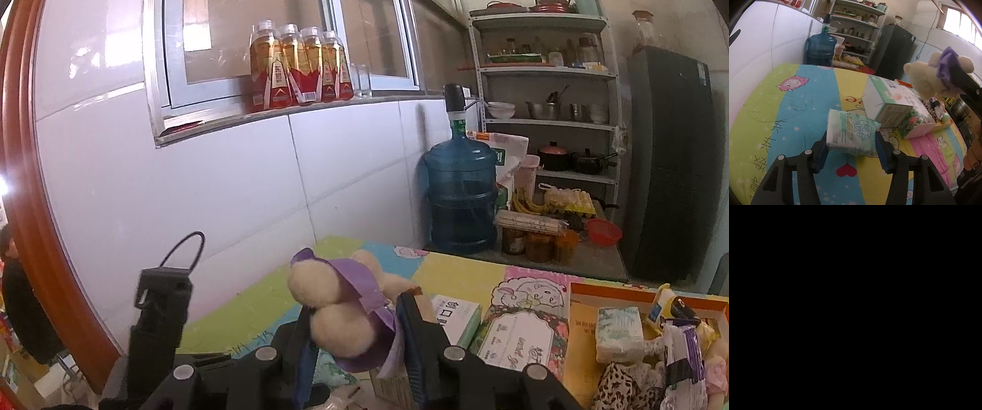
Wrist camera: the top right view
the black fridge at (895, 50) depth estimate - 1562 mm
closest to lens, the pale green soft tissue pack at (851, 131) or the cartoon-print bedsheet at (800, 101) - the pale green soft tissue pack
the floral pink box at (915, 124) depth value - 148 mm
farther from viewpoint pixel (822, 181) vs the green-and-white tissue box at (885, 102) - the green-and-white tissue box at (885, 102)
pixel (840, 146) observed depth - 95 mm
d(the green-and-white tissue box at (885, 102), the black fridge at (895, 50)) - 1973 mm
pixel (925, 141) distance from viewpoint - 188 mm
farther from camera (pixel (917, 49) vs pixel (779, 106)) - pixel (917, 49)
